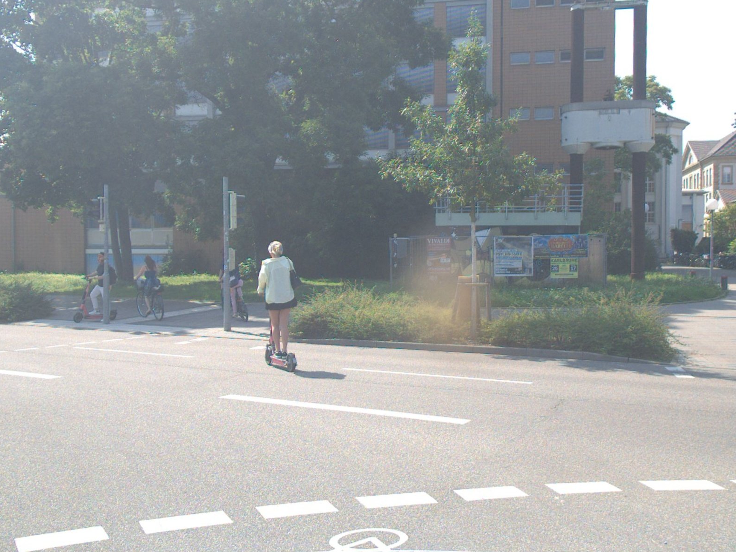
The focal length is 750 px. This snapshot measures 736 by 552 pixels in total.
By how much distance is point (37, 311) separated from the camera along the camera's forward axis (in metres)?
21.7

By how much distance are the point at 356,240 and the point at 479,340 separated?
1902 cm

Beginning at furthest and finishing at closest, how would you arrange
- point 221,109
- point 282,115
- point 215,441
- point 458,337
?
point 221,109, point 282,115, point 458,337, point 215,441

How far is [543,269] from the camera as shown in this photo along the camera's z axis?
24519 millimetres

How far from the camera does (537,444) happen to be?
6.63 meters

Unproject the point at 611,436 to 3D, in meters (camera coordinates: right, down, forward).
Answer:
(2.27, 1.43, 7.03)

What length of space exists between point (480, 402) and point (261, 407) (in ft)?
8.32

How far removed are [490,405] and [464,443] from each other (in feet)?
6.95

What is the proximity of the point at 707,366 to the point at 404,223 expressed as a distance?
21.1 metres

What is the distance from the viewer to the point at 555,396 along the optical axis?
9.36 m

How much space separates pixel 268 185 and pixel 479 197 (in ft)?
42.9

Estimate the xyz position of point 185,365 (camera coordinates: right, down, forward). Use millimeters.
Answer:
(-2922, 1373, 12057)

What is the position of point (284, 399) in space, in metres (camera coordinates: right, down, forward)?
(-0.99, 1.40, 8.97)

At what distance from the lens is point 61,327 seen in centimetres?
1948

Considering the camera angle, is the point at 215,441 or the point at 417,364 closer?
the point at 215,441

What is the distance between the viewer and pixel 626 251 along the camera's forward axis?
34620mm

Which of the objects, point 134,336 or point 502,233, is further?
point 502,233

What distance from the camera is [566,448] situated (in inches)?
262

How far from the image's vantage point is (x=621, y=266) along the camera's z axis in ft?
111

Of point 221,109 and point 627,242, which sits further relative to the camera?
point 627,242

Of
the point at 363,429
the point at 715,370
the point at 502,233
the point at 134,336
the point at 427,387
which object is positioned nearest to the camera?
the point at 363,429

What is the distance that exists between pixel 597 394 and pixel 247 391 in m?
4.42

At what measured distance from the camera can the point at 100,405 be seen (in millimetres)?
8525
